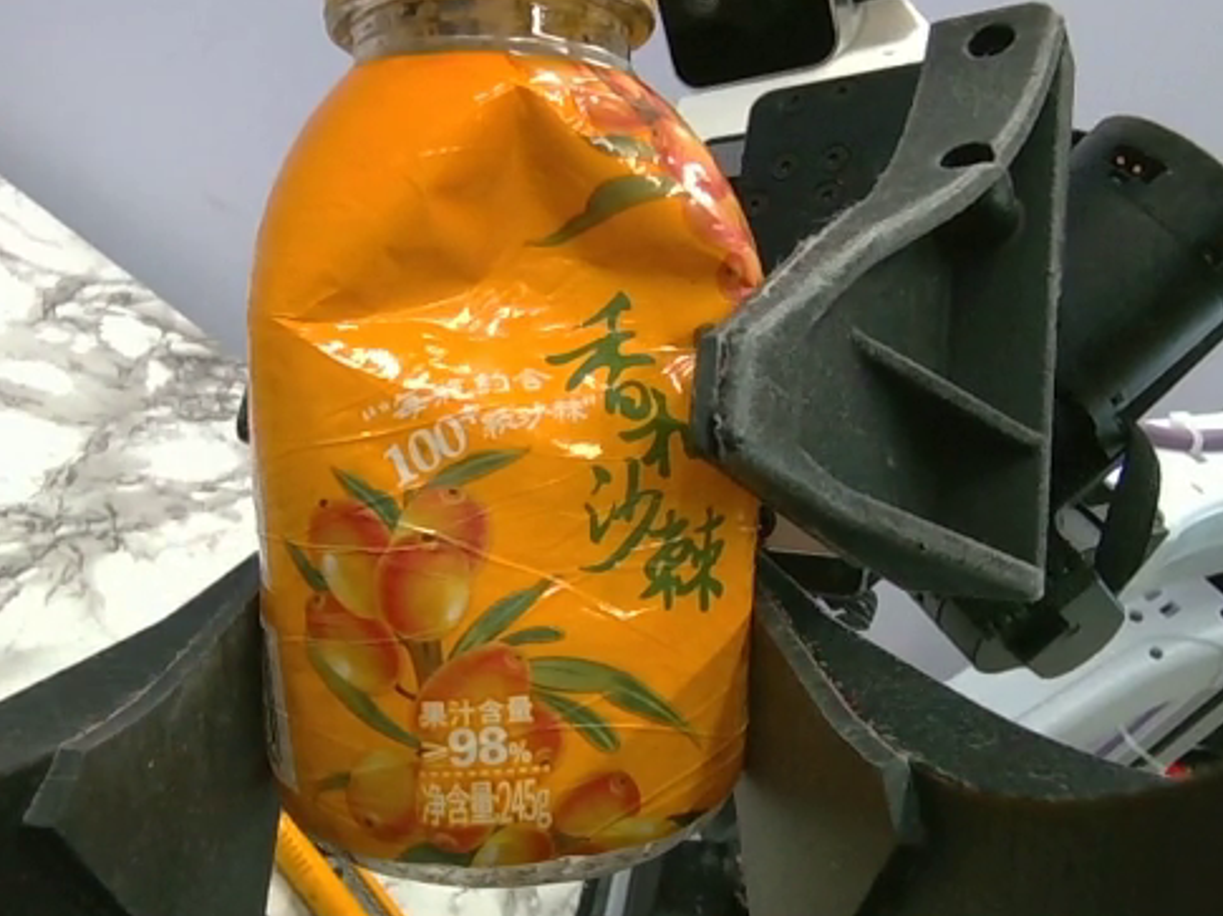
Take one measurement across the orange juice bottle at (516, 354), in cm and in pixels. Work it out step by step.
Actual span ~ 4.9 cm
Opposite edges: (250, 354), (692, 354)
Span in the image = 692 - 250 = 442 px
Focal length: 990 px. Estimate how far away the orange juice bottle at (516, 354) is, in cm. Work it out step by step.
Depth = focal length * actual span / span in the image = 990 * 4.9 / 442 = 11.0 cm
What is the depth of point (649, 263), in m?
0.108
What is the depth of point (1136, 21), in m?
0.614
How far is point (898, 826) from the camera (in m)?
0.062
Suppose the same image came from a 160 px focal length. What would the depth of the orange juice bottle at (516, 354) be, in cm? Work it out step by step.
Depth = focal length * actual span / span in the image = 160 * 4.9 / 442 = 1.8 cm
